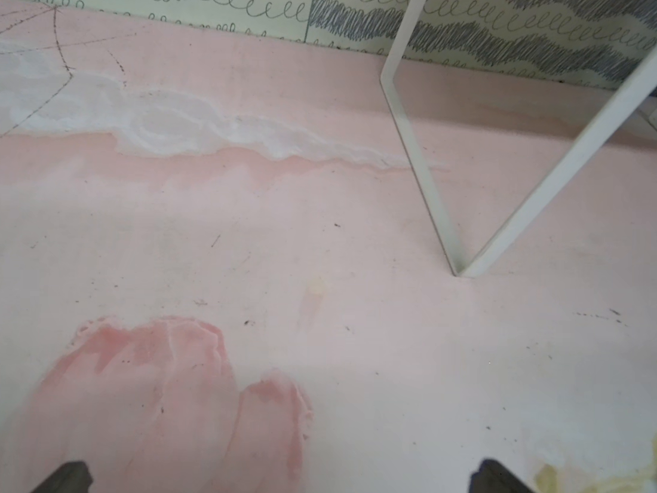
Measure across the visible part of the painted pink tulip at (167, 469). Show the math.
True span ≈ 10.6 cm
Edges: (0, 469), (303, 469)
Apparent span = 303 - 0 = 303 px
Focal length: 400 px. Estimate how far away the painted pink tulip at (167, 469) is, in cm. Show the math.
Distance = focal length × true span / apparent span = 400 × 10.6 / 303 = 14.0 cm
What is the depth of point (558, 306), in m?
0.23
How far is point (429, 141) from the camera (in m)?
0.31
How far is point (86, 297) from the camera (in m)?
0.18
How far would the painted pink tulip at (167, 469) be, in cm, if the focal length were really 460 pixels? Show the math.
Distance = focal length × true span / apparent span = 460 × 10.6 / 303 = 16.1 cm
